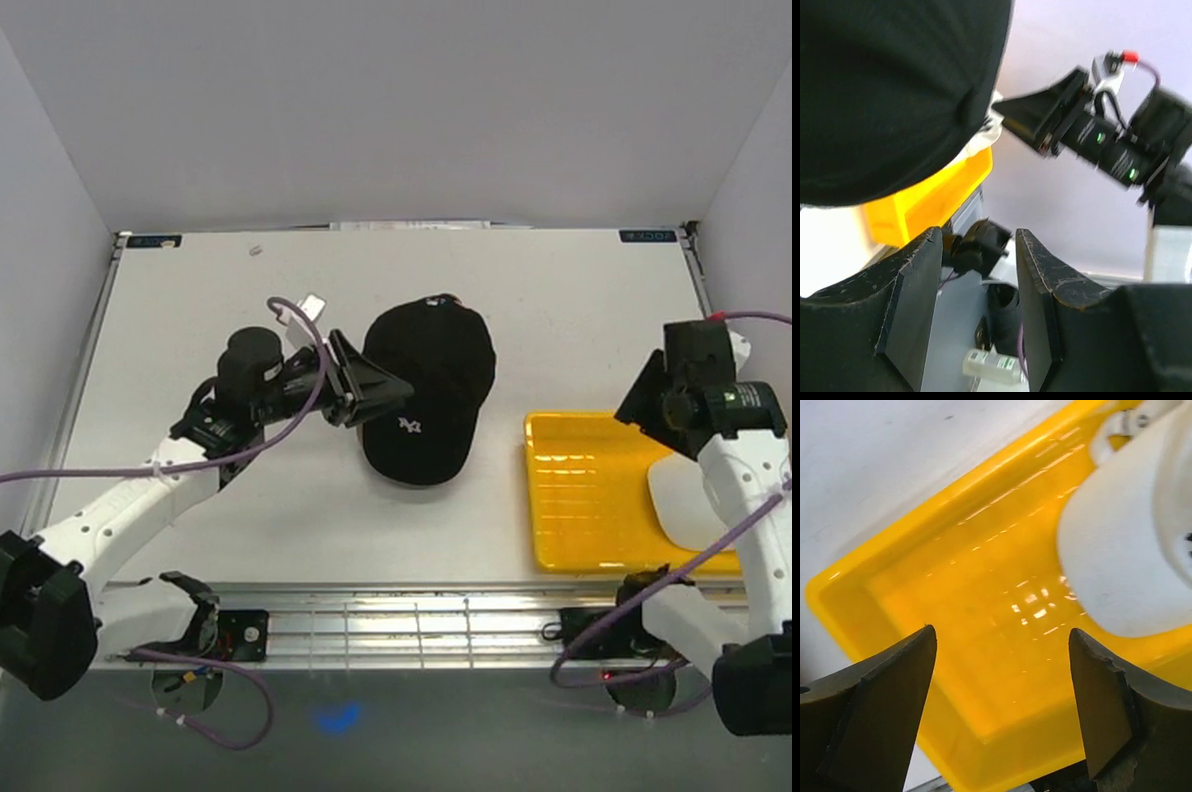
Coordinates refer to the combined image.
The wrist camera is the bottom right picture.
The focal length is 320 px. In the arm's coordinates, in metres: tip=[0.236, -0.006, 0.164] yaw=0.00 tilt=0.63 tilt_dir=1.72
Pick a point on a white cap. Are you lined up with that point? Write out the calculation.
White cap: at (1178, 522)
Going straight down, the gripper lands at: (1025, 576)
Offset right in the image ≈ 0.104 m
Offset up in the image ≈ 0.052 m
Image right, in the arm's axes = (cos(yaw), sin(yaw)) = (cos(0.00), sin(0.00)) = (1.000, 0.000)
Image up, in the arm's axes = (-sin(yaw), cos(yaw)) = (0.000, 1.000)
Move = offset right · image right + offset up · image up = 0.104 · (1.000, 0.000) + 0.052 · (0.000, 1.000) = (0.104, 0.052) m
Goal = tip + move = (0.236, -0.006) + (0.104, 0.052) = (0.340, 0.046) m
Length of the move = √(0.104² + 0.052²) = 0.116 m
Lined up (within 0.02 m)? 0.116 ≥ 0.02, so no
